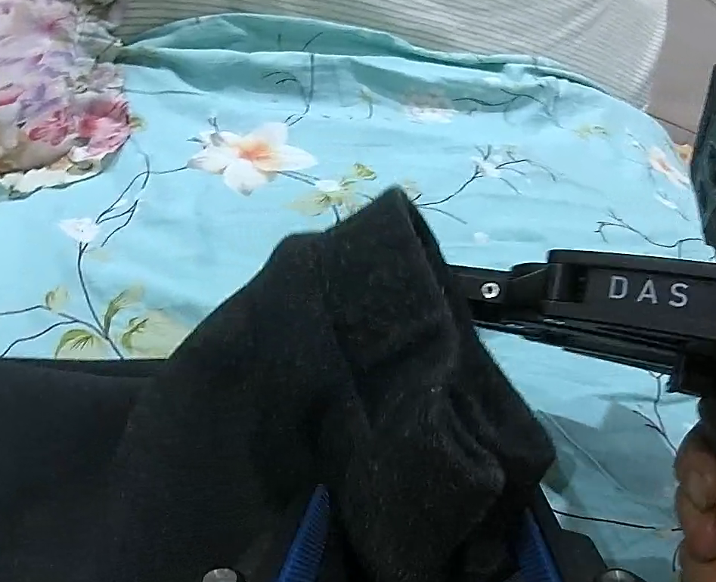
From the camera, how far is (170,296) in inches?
9.91

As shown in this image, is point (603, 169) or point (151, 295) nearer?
point (151, 295)

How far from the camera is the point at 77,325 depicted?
229mm

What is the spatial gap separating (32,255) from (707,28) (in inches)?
58.31

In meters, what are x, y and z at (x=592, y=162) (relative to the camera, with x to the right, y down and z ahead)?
(0.264, -0.160, 0.480)

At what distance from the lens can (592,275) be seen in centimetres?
9.9

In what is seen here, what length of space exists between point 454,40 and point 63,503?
2.134 feet

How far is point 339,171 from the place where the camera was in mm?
381

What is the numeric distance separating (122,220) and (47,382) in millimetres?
173

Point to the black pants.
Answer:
(142, 469)

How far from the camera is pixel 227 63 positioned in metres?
0.446

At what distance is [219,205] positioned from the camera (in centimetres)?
33.4

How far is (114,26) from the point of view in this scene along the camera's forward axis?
1.330ft

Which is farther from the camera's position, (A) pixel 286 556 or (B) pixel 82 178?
(B) pixel 82 178

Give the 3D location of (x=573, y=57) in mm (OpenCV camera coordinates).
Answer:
(329, -398, 635)

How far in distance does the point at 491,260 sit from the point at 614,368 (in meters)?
0.113

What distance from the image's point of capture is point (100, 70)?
39.2cm

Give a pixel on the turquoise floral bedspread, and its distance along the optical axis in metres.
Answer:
(354, 151), 0.407 metres

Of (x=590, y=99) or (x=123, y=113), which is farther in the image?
(x=590, y=99)
